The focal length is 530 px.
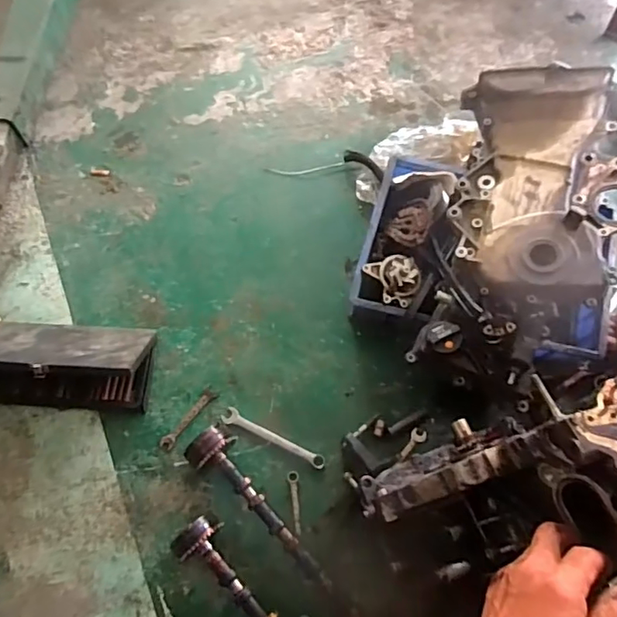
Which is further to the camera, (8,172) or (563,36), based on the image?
(563,36)

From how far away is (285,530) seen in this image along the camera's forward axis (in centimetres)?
84.6

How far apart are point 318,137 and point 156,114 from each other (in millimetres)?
379

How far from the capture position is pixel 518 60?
48.99 inches

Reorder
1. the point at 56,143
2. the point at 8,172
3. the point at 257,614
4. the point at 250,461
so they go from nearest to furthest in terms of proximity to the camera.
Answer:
the point at 257,614
the point at 250,461
the point at 8,172
the point at 56,143

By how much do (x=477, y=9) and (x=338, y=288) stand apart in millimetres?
805

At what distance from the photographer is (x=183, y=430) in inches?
37.20

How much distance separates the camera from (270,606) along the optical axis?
0.821 meters

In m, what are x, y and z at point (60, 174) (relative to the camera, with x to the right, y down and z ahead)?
(-0.551, -0.297, 1.161)

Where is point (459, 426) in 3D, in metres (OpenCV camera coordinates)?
(0.209, 0.166, 0.750)

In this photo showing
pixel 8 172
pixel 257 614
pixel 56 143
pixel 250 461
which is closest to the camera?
pixel 257 614

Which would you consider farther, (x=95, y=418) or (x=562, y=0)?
(x=562, y=0)

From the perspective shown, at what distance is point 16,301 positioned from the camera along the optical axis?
1043mm

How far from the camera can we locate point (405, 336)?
3.224 ft

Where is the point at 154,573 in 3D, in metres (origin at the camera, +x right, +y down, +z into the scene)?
(-0.254, 0.435, 0.846)

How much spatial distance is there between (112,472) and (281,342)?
1.261 ft

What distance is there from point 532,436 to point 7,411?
87.8 cm

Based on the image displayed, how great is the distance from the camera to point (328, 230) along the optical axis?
3.599 feet

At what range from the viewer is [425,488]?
55.9cm

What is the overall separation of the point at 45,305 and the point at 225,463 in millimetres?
506

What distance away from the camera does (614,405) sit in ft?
1.394

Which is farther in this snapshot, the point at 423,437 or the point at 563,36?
the point at 563,36

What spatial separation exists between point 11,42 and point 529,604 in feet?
4.649
